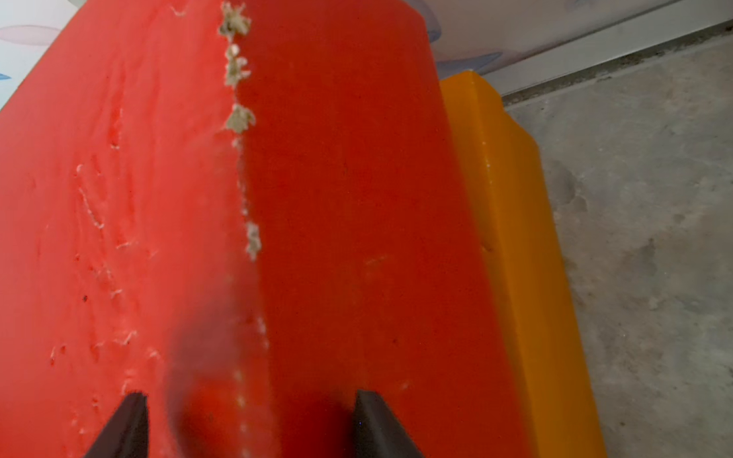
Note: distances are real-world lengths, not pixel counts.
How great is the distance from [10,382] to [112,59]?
0.14 m

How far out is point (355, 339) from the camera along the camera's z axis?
0.359 feet

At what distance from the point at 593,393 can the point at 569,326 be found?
1.44 inches

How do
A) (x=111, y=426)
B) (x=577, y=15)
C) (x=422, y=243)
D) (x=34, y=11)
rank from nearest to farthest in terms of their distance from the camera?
(x=111, y=426)
(x=422, y=243)
(x=34, y=11)
(x=577, y=15)

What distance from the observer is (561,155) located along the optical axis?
31.9 cm

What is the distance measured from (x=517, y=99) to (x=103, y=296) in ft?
1.00

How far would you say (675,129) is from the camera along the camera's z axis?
29.1 centimetres

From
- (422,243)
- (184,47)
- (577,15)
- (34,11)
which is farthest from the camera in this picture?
(577,15)

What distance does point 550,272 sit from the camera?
0.28 metres

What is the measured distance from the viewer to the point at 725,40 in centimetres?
28.4

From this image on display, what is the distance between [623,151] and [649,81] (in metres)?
0.04

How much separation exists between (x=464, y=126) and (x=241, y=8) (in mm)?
150

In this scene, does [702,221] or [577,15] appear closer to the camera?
[702,221]

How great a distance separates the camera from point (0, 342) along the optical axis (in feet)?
0.57

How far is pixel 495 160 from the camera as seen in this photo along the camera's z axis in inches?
9.11

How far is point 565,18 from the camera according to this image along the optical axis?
12.30 inches

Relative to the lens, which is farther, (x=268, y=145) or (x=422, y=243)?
(x=422, y=243)

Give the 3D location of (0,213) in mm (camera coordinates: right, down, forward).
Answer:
(-176, -5, 182)

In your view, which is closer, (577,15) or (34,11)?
(34,11)

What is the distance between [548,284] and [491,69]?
0.540 feet

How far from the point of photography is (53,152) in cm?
14.7

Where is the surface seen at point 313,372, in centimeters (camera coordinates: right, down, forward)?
(-1.2, 2.7, 9.6)

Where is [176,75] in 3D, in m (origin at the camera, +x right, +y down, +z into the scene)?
(-0.048, -0.036, 0.100)
